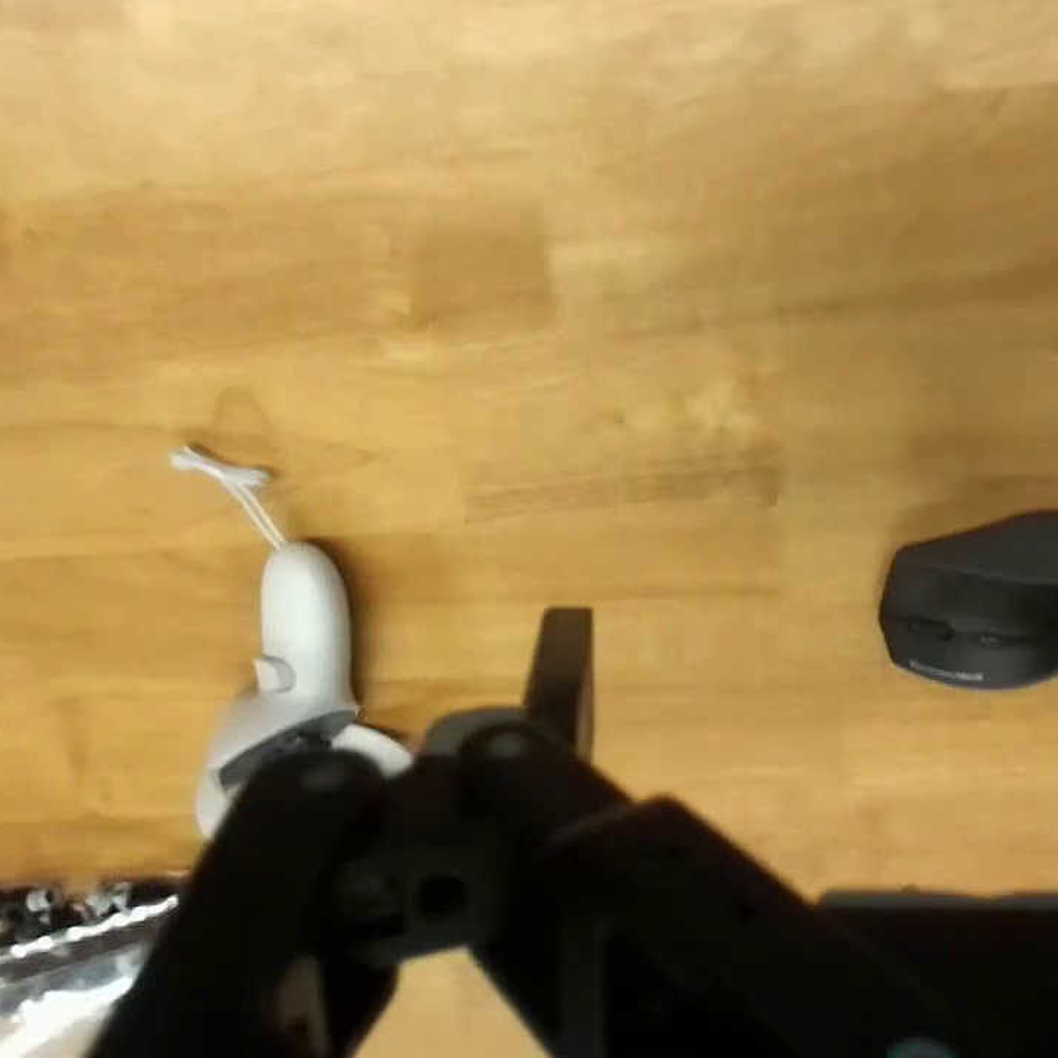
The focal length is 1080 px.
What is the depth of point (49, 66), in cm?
38.4
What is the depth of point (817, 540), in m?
0.450
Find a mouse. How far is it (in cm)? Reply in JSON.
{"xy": [1007, 592], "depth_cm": 42.0}
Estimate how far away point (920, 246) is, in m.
0.390
